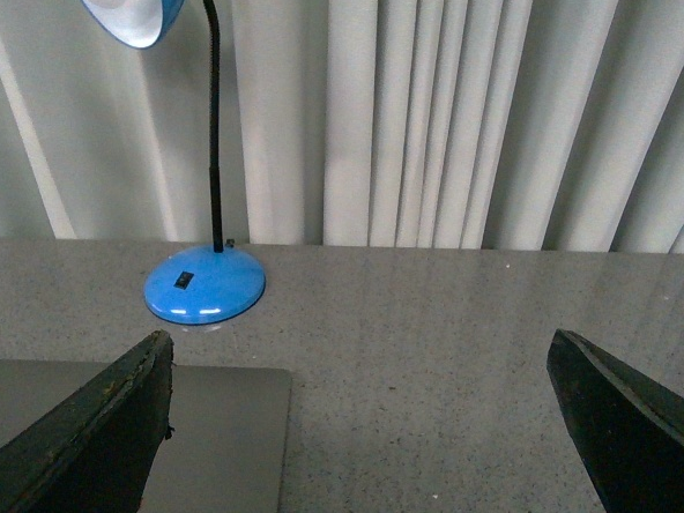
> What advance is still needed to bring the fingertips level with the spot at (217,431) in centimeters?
16.6
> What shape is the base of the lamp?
The base of the lamp is round and gently domed.
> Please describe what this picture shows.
A blue lamp with a black stem stands on a speckled grey surface beside a flat dark grey mat-like object, with pale curtains behind and two dark gripper fingers at the lower edges.
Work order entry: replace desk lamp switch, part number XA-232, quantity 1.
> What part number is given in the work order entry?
Part number XA-232
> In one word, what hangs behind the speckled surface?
Curtains
